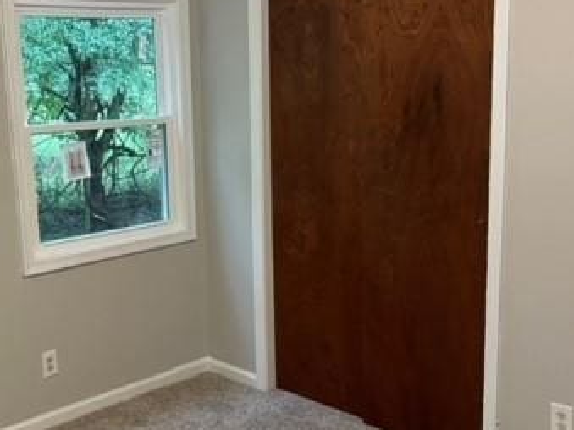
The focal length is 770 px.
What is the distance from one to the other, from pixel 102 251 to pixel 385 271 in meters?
1.21

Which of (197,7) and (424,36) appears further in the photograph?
(197,7)

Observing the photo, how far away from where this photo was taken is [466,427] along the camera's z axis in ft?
9.92

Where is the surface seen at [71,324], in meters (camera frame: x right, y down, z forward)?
(-0.94, 0.48, 3.29)

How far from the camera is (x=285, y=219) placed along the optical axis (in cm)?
351

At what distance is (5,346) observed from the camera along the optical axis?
307cm

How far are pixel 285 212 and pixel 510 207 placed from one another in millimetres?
1078

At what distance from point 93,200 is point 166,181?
40 cm

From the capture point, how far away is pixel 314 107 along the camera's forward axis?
130 inches

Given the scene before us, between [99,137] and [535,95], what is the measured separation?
179 centimetres

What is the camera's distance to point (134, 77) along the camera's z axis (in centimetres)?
349

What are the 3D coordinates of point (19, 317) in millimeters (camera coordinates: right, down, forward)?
(-1109, 426, 3101)

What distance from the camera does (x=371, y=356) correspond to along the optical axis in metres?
3.30

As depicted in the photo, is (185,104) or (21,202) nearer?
(21,202)

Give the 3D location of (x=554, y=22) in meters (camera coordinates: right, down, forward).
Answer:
(0.82, -0.60, 2.55)

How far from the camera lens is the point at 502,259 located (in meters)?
2.78

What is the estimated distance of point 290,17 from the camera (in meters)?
3.31

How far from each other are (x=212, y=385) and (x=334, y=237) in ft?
3.27

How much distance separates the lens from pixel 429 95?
115 inches

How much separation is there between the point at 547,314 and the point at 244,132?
1.50m
